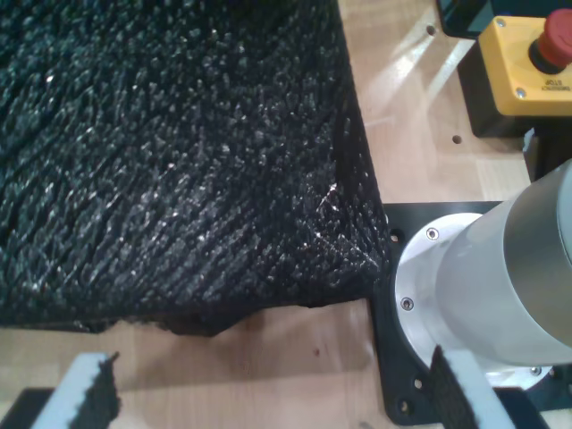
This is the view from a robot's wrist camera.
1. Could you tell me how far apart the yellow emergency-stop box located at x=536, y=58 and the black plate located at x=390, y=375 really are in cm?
23.5 centimeters
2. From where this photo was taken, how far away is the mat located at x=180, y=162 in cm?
27.4 centimeters
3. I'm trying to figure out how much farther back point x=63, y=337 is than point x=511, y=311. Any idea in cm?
6.8 centimeters
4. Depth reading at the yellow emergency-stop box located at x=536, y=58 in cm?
37.5 centimeters
